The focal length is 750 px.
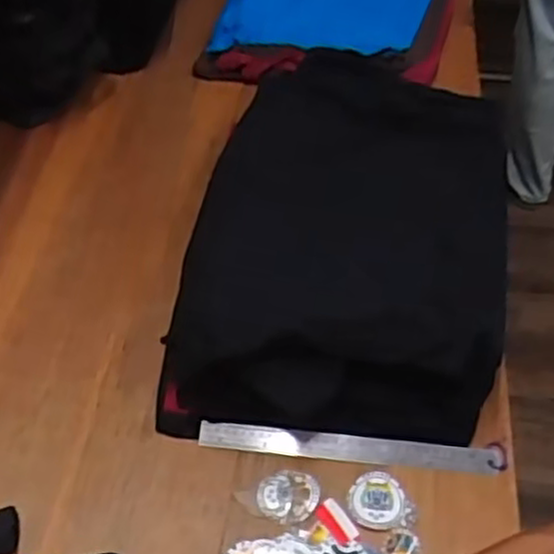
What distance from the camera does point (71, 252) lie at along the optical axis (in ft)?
3.369

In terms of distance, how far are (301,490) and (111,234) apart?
1.542 ft

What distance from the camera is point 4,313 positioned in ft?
3.101

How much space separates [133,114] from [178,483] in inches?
24.31

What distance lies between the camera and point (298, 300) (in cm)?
94.1

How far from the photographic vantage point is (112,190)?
109.8 cm

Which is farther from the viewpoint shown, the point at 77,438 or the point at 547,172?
the point at 547,172

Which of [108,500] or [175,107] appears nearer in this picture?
[108,500]

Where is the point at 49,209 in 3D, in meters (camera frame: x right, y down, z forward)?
(-0.323, -0.094, 1.073)

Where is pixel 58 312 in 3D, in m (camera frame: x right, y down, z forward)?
(-0.278, 0.047, 0.947)

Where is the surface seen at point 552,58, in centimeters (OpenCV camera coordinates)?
(65.3, -51.2, 188.3)

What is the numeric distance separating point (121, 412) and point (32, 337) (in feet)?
0.551

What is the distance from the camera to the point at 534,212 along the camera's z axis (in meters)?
2.181

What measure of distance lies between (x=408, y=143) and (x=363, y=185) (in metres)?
0.094

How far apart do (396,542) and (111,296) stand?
0.478m

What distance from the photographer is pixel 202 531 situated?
29.55 inches

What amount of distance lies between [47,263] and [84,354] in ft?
0.561

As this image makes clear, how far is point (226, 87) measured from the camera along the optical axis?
122.1cm

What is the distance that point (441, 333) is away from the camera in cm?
76.5

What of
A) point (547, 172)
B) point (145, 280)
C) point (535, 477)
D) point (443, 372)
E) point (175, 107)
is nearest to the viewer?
point (443, 372)

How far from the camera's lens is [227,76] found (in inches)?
48.32

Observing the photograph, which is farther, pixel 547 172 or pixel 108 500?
pixel 547 172

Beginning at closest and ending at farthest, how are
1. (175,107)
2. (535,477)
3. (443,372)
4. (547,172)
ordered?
(443,372) → (175,107) → (535,477) → (547,172)
